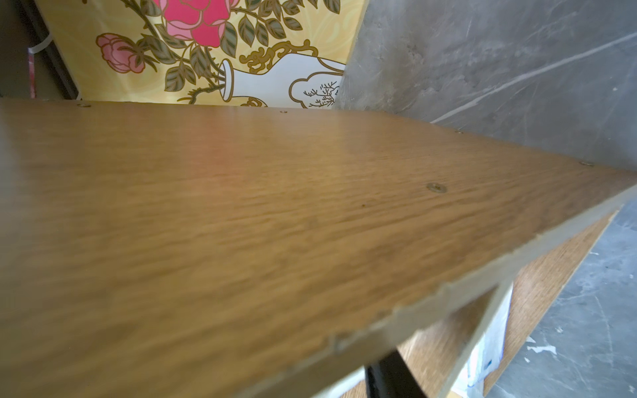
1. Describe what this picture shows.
A close, tilted view shows a brown wood-grain surface with a pale chipped edge, a yellow panel with pink flowers and a white vase design behind it, and grey marbled surfaces to the right.
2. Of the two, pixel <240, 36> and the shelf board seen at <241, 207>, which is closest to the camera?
shelf board seen at <241, 207>
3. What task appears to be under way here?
Unclear; no task is evident
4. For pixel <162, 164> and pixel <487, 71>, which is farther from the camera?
pixel <487, 71>
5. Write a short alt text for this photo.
A bare wood-grain board seen up close, with a floral panel and a grey marbled surface beyond it.
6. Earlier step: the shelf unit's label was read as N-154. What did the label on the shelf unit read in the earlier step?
The label was read as N-154.
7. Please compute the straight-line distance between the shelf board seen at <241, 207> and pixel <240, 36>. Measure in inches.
13.1
